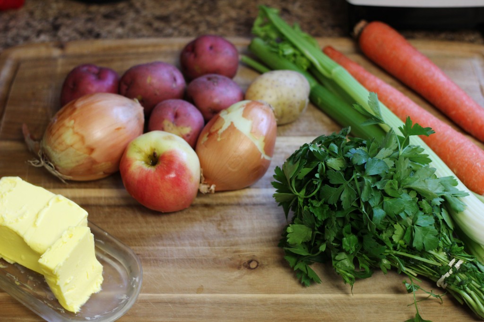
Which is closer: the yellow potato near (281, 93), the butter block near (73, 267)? the butter block
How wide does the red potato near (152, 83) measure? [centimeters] 6.3 cm
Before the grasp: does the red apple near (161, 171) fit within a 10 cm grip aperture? yes
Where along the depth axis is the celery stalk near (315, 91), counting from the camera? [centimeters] 71.1 cm
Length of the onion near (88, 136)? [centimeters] 11.0 cm
